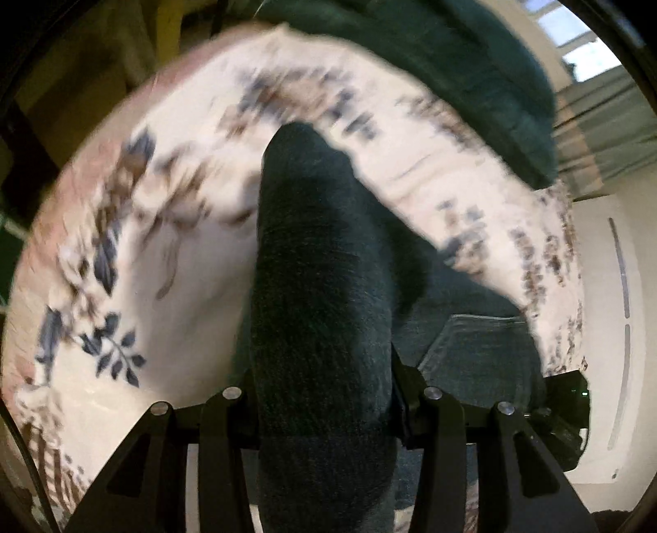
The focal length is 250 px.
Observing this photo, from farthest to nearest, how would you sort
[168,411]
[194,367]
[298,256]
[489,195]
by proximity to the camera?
[489,195] > [194,367] > [298,256] > [168,411]

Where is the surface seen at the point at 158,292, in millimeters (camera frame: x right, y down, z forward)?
(-134, 12, 161)

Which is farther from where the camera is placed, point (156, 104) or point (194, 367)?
point (156, 104)

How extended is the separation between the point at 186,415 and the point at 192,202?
0.579ft

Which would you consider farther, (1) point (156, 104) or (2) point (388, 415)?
(1) point (156, 104)

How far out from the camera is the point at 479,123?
415mm

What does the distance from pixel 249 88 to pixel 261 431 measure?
340mm

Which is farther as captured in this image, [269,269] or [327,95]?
[327,95]

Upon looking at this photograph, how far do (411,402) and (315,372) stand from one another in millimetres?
36

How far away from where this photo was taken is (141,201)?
6.77 inches

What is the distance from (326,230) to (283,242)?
18 millimetres

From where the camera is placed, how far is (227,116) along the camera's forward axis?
8.48 inches

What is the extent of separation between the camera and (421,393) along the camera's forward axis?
8.2 centimetres

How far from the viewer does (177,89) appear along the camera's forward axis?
210mm

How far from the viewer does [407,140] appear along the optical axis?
30.3 centimetres

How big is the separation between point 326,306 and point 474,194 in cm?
38.7

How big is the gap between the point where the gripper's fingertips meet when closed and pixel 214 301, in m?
0.102

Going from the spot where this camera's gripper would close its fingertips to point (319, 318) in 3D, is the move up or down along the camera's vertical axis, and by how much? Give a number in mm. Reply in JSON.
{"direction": "up", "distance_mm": 21}

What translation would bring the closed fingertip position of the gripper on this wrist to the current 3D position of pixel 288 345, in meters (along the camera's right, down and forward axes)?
(-0.014, -0.012, -0.048)

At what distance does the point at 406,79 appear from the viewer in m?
0.358

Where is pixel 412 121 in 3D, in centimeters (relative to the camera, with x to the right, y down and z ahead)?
(12.4, -24.2, 32.2)

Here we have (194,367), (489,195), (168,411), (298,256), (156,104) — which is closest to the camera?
(168,411)

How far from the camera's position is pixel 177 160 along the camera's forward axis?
0.623ft

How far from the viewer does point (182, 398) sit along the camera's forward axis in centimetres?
14.9

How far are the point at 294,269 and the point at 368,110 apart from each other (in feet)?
0.994

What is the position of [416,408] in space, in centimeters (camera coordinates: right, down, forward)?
(3.0, 4.6, 7.6)

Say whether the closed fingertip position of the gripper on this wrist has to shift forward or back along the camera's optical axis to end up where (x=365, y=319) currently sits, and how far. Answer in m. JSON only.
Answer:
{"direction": "back", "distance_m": 0.041}
